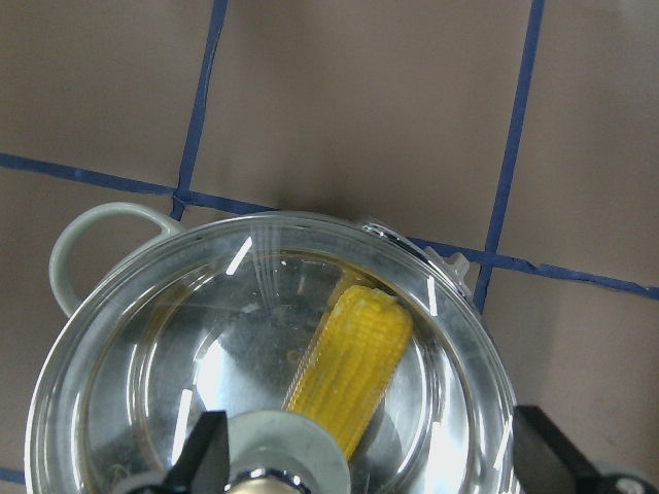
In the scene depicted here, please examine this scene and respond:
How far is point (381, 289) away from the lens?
28.4 cm

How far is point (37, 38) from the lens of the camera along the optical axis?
36.3 centimetres

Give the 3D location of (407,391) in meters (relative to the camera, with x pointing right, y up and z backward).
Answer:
(0.052, -0.097, -0.325)

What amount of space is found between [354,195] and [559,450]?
274 millimetres

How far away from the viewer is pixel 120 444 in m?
0.29

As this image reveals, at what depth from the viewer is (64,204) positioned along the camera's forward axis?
1.201 ft

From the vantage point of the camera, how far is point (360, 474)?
0.32m

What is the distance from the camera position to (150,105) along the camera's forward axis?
36.6 cm

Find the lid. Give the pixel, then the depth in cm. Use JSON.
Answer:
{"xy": [185, 349], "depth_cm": 32.3}

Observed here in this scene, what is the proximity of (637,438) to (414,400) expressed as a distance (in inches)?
8.18

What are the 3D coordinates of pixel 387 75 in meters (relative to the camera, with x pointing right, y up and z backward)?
(0.044, 0.135, -0.372)

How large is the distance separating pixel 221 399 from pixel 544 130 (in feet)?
1.05

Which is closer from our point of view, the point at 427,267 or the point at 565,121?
the point at 427,267

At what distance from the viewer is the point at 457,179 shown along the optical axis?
0.38 metres

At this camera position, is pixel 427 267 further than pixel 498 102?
No

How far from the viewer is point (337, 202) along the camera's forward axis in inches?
14.69

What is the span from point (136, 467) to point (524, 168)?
34.7cm
